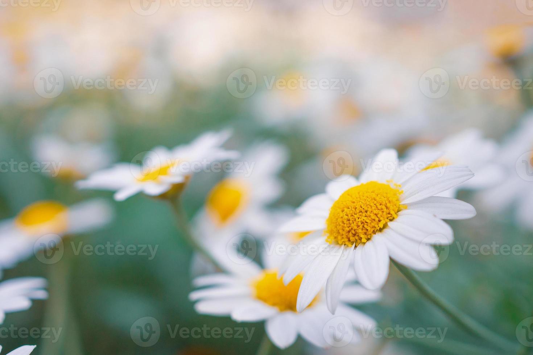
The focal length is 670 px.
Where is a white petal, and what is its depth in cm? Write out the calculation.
Pixel: (433, 182)
Endpoints: (401, 195), (469, 170)
Size in the image = √((469 - 401)² + (195 - 170)²) = 72 px
Physical size ≈ 1.1 cm
Depth = focal length · physical size / size in the image = 670 · 1.1 / 72 = 10.2 cm
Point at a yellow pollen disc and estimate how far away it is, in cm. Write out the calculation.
Pixel: (363, 213)
Endpoints: (325, 238), (400, 186)
Size in the image = √((400 - 325)² + (238 - 186)²) = 91 px
Physical size ≈ 1.4 cm
Depth = focal length · physical size / size in the image = 670 · 1.4 / 91 = 10.3 cm
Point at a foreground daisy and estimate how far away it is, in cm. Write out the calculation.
Pixel: (373, 226)
Endpoints: (283, 275), (472, 173)
Size in the image = √((472 - 283)² + (275 - 173)²) = 215 px
Physical size ≈ 3.4 cm
Depth = focal length · physical size / size in the image = 670 · 3.4 / 215 = 10.6 cm
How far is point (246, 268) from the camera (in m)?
0.13
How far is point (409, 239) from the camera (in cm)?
9.8
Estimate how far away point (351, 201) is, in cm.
10.7
